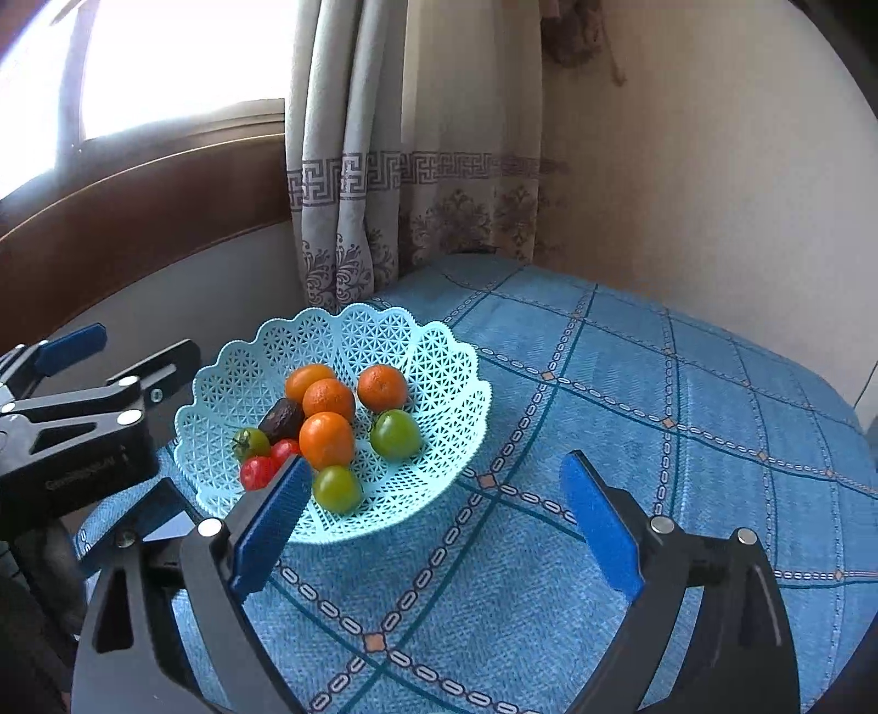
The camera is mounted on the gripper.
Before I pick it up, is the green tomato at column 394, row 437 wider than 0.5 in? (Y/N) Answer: Y.
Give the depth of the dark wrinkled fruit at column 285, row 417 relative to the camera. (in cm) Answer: It's about 22.0 cm away.
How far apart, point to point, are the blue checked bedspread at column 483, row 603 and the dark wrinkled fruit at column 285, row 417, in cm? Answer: ~17.6 cm
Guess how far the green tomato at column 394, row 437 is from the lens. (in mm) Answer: I'd estimate 215 mm.
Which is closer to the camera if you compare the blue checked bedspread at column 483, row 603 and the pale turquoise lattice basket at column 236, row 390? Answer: The blue checked bedspread is in front.
